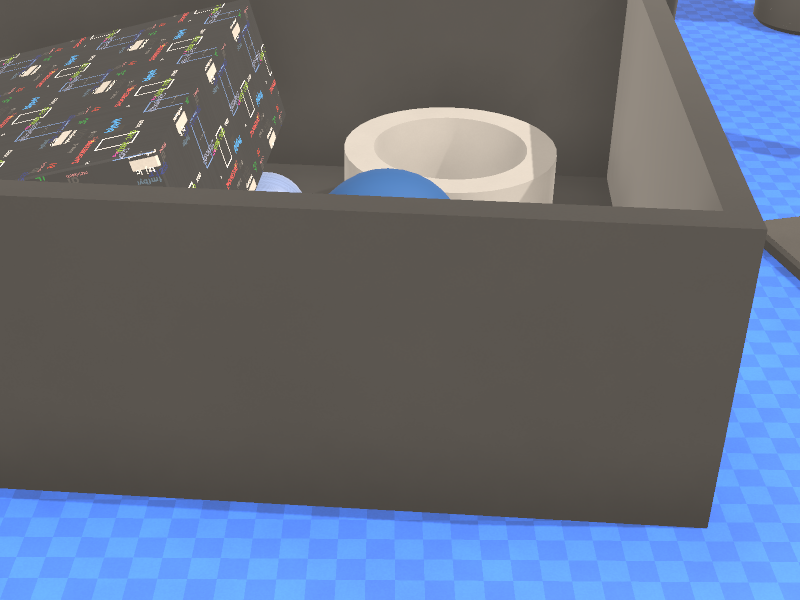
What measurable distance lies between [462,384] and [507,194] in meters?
0.17

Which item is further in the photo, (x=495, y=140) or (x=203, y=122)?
(x=495, y=140)

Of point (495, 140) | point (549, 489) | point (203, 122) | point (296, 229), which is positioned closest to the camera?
point (296, 229)

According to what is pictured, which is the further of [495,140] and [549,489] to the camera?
[495,140]

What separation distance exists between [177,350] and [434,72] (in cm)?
29.8

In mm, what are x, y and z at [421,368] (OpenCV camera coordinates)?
(7, 23, 386)

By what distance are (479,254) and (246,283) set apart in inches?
2.98

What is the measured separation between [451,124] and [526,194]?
0.08m

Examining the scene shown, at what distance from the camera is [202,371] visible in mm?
393

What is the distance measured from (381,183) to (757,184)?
0.943 ft

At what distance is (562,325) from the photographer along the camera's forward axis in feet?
1.23

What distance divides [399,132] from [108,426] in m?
0.25

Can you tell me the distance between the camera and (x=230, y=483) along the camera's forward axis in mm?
417

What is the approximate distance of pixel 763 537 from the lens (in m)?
0.41

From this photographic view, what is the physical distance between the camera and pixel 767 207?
637 mm

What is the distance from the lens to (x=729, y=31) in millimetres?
902

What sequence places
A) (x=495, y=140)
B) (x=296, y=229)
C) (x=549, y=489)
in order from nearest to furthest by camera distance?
(x=296, y=229) → (x=549, y=489) → (x=495, y=140)

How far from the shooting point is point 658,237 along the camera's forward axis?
1.166 feet

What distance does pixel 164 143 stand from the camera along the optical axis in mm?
438

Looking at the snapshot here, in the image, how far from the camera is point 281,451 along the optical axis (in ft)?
1.34

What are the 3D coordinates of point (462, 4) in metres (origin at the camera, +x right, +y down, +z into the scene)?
(0.033, -0.157, 0.614)

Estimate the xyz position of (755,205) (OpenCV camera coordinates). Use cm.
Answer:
(11.2, -3.0, 36.6)
